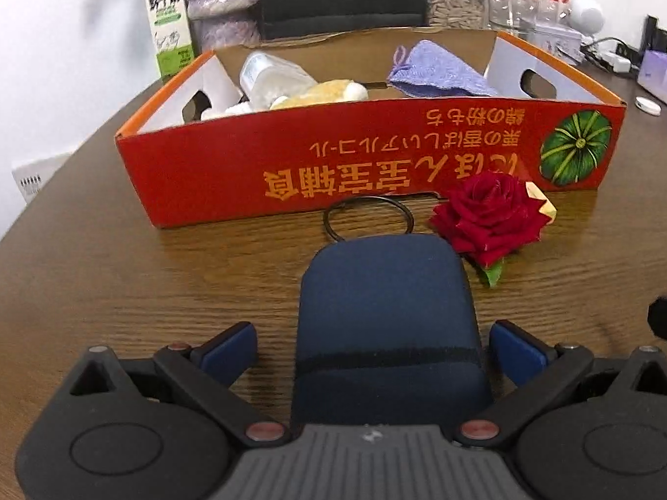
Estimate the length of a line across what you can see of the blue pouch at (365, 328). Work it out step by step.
Actual span: about 7.1 cm
Endpoints: (297, 328), (477, 328)
Span in the image = 477 - 297 = 180 px
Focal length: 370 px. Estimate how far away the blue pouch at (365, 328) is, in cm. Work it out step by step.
Depth = focal length * actual span / span in the image = 370 * 7.1 / 180 = 14.6 cm
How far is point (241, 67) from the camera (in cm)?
36.8
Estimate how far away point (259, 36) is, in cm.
57.9
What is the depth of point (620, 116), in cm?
20.4
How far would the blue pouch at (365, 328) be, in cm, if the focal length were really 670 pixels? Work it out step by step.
Depth = focal length * actual span / span in the image = 670 * 7.1 / 180 = 26.4 cm
